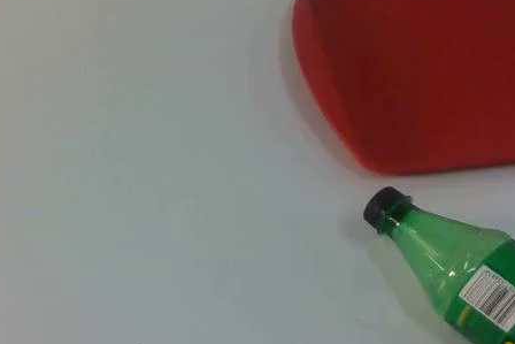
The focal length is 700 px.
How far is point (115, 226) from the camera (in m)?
0.514
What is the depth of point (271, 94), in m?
0.595
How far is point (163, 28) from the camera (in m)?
0.663
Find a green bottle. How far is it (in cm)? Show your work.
Pixel: (478, 276)
Opposite edges: (440, 313), (504, 233)
Size in pixels = sqrt((504 - 440)**2 + (313 - 233)**2) = 102 px
Real size ~ 6.0 cm
Distance = focal length * real size / size in pixels = 700 * 6.0 / 102 = 41.2 cm
